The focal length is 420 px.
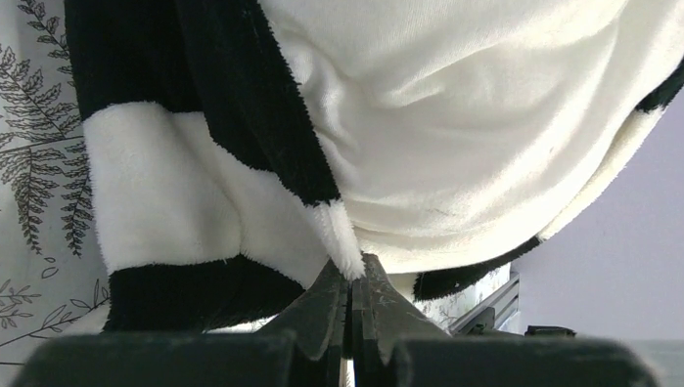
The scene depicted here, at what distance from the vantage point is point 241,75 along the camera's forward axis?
119 mm

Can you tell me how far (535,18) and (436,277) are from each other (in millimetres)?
102

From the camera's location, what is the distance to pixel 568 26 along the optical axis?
0.428ft

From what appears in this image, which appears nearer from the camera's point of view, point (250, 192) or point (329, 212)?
point (329, 212)

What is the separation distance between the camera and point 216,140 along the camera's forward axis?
14.4cm

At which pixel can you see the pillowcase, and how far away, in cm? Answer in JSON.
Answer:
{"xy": [191, 117], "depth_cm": 14.8}

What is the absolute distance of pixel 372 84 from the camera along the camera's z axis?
4.94 inches

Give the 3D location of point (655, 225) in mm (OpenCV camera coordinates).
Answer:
(529, 54, 677)

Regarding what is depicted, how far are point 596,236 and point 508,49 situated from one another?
0.732m

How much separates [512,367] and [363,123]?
0.105 metres

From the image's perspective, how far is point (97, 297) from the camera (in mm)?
162

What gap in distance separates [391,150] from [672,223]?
0.755m

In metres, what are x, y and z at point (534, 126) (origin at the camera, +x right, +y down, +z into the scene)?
(0.064, -0.022, 0.137)

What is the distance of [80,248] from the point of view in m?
0.157

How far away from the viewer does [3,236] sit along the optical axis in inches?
5.46

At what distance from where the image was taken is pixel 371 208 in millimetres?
135

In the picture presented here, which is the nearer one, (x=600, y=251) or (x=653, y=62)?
(x=653, y=62)

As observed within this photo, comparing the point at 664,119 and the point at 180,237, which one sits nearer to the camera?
the point at 180,237

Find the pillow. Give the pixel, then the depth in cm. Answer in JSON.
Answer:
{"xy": [466, 98], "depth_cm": 13.1}
